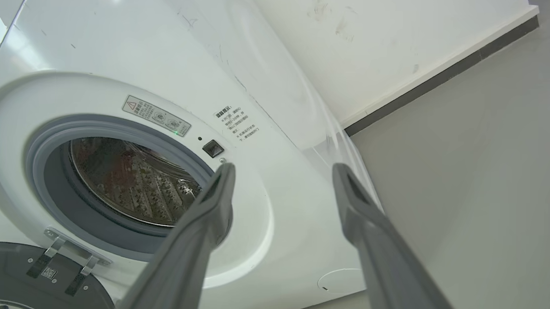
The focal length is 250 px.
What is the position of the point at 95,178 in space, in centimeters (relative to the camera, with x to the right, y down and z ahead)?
(-40.6, 5.5, 55.8)

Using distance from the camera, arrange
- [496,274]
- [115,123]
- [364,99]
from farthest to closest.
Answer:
[364,99]
[496,274]
[115,123]

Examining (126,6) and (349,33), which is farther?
(349,33)

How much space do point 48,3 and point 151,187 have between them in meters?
0.60

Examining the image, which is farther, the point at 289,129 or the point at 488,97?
the point at 488,97

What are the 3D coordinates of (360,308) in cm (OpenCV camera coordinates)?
(19.0, 34.4, 53.7)

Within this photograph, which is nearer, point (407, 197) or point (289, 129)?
point (289, 129)

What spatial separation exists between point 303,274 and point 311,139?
282 mm

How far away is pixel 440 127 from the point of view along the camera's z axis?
731mm

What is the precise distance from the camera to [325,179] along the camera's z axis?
0.36m

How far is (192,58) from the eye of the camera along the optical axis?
25.9 centimetres

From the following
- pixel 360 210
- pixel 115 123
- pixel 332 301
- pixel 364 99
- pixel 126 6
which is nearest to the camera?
pixel 360 210

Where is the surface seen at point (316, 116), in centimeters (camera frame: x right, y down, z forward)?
(9.6, -8.9, 57.2)

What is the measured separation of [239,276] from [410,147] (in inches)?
24.29

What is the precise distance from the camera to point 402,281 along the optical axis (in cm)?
6.1

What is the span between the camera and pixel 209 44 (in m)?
0.26

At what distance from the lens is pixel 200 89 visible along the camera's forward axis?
27.7 centimetres

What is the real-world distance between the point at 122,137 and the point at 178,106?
0.10 metres

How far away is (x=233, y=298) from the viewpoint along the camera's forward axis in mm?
568

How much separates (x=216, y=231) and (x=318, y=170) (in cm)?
27.3

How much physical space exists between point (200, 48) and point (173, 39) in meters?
0.03

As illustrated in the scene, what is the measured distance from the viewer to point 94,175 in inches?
21.92

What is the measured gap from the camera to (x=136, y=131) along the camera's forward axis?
33.6cm
